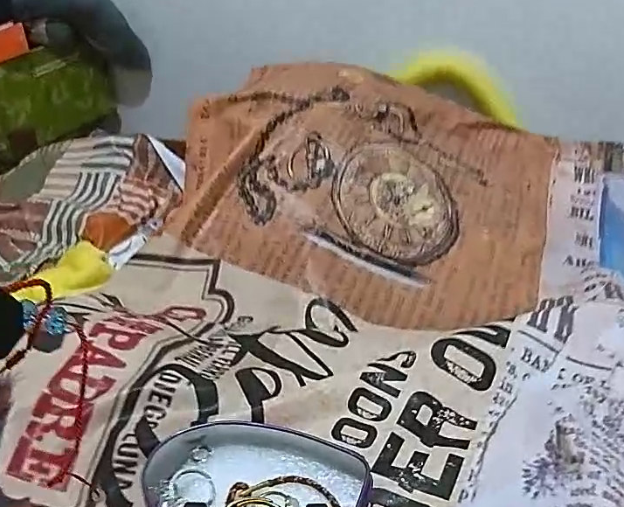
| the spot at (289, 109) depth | 53.8 centimetres. |
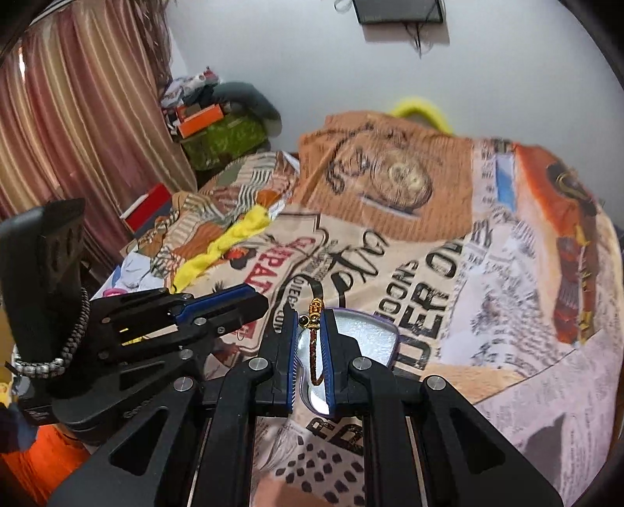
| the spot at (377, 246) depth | 37.9 centimetres. |
